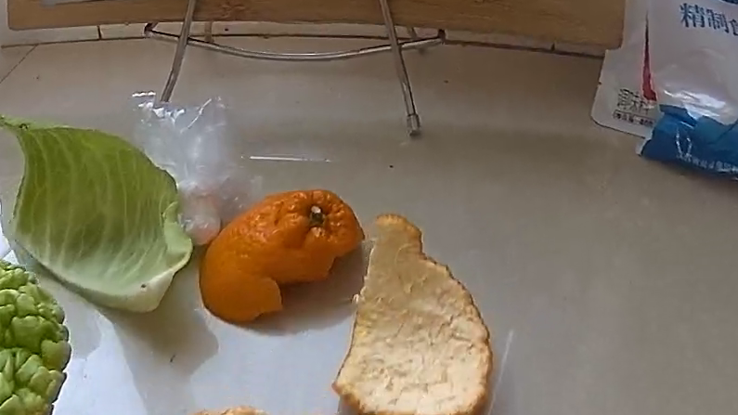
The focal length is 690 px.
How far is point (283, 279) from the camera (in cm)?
27.0
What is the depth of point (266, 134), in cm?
36.9
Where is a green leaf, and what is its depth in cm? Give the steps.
Pixel: (94, 209)
Endpoints: (32, 256), (115, 136)
Apparent span = sqrt((115 - 32)^2 + (256 - 136)^2) = 146 px
Actual span ≈ 6.7 cm
Depth = focal length * actual span / apparent span = 690 * 6.7 / 146 = 31.7 cm
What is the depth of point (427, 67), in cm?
41.2
